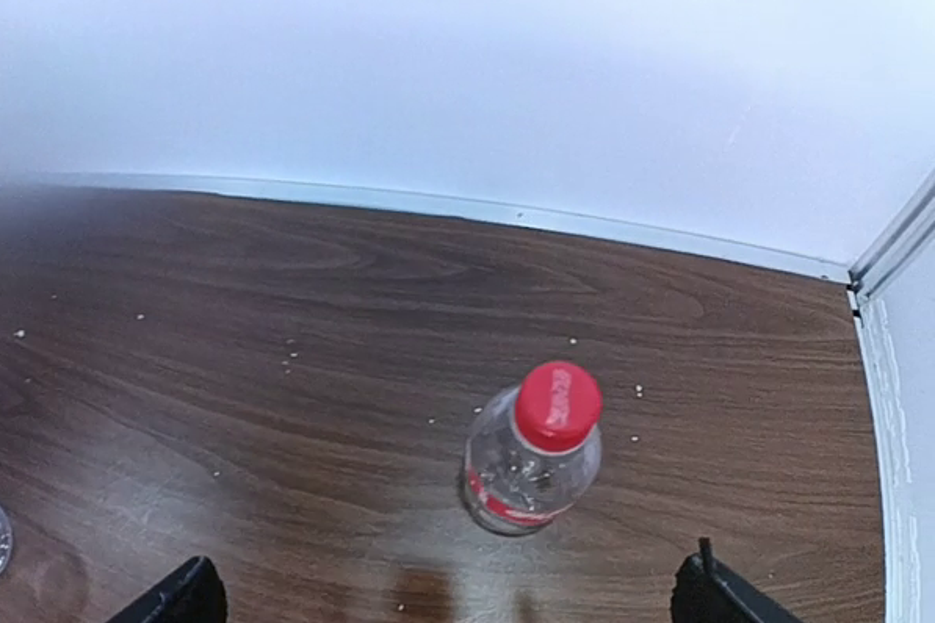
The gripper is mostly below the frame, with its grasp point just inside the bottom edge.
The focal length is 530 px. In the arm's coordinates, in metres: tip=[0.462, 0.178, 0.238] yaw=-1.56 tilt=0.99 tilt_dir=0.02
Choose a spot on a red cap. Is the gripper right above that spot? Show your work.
Red cap: pixel (556, 404)
Where the gripper would land: (458, 612)
Offset right in the image: about 0.037 m
Offset up in the image: about 0.067 m
Image right, in the arm's axes = (cos(yaw), sin(yaw)) = (cos(-1.56), sin(-1.56)) = (0.011, -1.000)
Image up, in the arm's axes = (-sin(yaw), cos(yaw)) = (1.000, 0.011)
Move = offset right * image right + offset up * image up = 0.037 * (0.011, -1.000) + 0.067 * (1.000, 0.011) = (0.067, -0.036) m
Goal = tip + move = (0.462, 0.178) + (0.067, -0.036) = (0.529, 0.142) m
Length of the move = sqrt(0.067^2 + (-0.036)^2) = 0.076 m
Lined up (within 0.02 m)? 0.076 >= 0.02, so no
